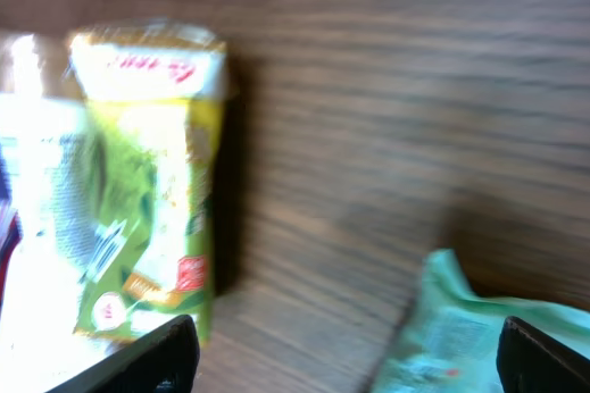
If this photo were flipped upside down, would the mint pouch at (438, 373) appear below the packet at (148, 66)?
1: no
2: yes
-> 1
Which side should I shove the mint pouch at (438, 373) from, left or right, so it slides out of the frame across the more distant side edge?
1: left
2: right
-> 2
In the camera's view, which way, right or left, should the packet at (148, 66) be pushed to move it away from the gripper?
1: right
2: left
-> 2
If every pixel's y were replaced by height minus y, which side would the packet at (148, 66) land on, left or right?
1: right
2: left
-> 2
